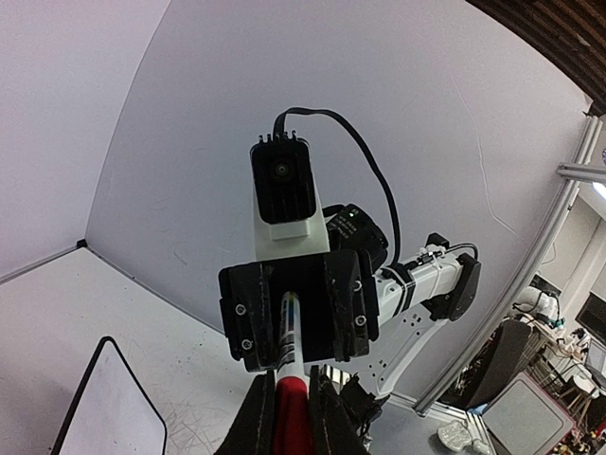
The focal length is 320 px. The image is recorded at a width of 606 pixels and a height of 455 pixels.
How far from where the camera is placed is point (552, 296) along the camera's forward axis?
61.12 inches

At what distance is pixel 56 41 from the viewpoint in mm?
406

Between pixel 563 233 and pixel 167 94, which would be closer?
pixel 167 94

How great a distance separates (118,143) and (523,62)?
100.3 centimetres

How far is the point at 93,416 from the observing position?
9.68 inches

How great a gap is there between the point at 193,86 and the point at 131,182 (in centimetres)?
28.6

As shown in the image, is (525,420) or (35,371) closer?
(35,371)

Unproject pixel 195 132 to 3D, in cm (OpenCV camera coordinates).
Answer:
(-22.6, -20.3, 69.3)

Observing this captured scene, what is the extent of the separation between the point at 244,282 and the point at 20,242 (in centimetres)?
68.1

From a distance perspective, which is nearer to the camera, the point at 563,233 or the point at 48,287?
the point at 48,287

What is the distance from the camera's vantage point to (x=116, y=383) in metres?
0.315

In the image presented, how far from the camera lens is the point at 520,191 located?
61.3cm

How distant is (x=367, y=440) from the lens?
21.83 inches

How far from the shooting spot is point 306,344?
7.77 inches

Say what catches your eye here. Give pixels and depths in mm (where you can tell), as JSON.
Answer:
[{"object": "board", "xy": [104, 408], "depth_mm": 272}, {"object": "white barrel", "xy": [287, 333]}]

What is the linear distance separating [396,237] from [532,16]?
2313 mm

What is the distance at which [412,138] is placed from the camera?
0.629 m

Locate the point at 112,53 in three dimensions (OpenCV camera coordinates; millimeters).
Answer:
(-400, -368, 563)
